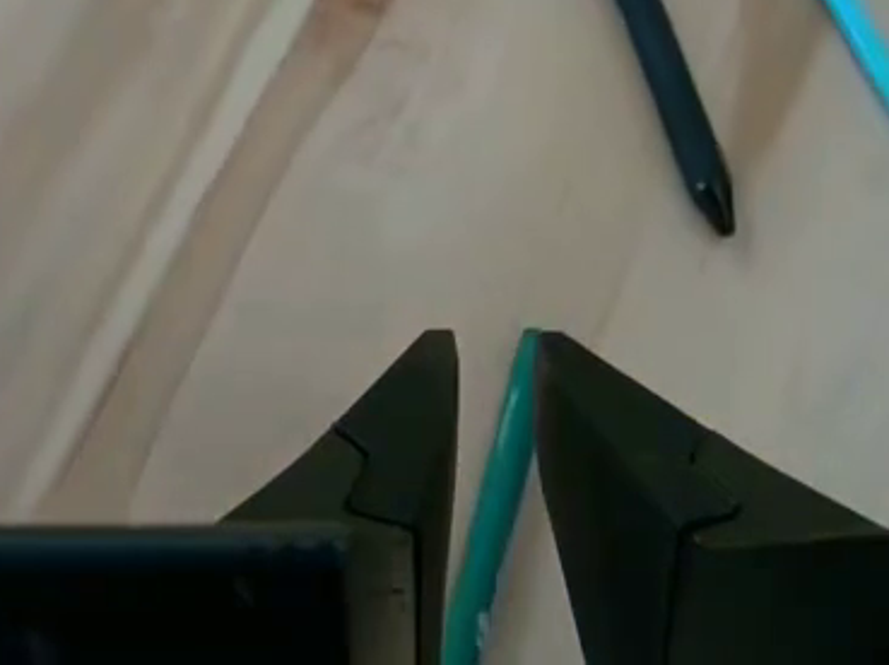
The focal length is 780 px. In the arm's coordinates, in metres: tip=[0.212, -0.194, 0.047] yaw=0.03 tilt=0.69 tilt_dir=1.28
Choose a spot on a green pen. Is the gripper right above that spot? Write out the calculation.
Green pen: at (490, 497)
Where the gripper would land: (421, 406)
Error right in the image ≈ 0.014 m
Error up in the image ≈ -0.017 m
Image right, in the arm's axes = (cos(yaw), sin(yaw)) = (cos(0.03), sin(0.03)) = (1.000, 0.030)
Image up, in the arm's axes = (-sin(yaw), cos(yaw)) = (-0.030, 1.000)
Move = error right * image right + error up * image up = 0.014 * (1.000, 0.030) + (-0.017) * (-0.030, 1.000) = (0.015, -0.017) m
Goal = tip + move = (0.212, -0.194) + (0.015, -0.017) = (0.227, -0.211) m
Distance to move = sqrt(0.015^2 + (-0.017)^2) = 0.023 m
Lined up (within 0.02 m)? 0.023 >= 0.02, so no
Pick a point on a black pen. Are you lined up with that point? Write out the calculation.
Black pen: at (644, 3)
Where the gripper would land: (421, 406)
Error right in the image ≈ 0.052 m
Error up in the image ≈ 0.093 m
Image right, in the arm's axes = (cos(yaw), sin(yaw)) = (cos(0.03), sin(0.03)) = (1.000, 0.030)
Image up, in the arm's axes = (-sin(yaw), cos(yaw)) = (-0.030, 1.000)
Move = error right * image right + error up * image up = 0.052 * (1.000, 0.030) + 0.093 * (-0.030, 1.000) = (0.049, 0.095) m
Goal = tip + move = (0.212, -0.194) + (0.049, 0.095) = (0.261, -0.099) m
Distance to move = sqrt(0.049^2 + 0.095^2) = 0.107 m
Lined up (within 0.02 m)? 0.107 >= 0.02, so no
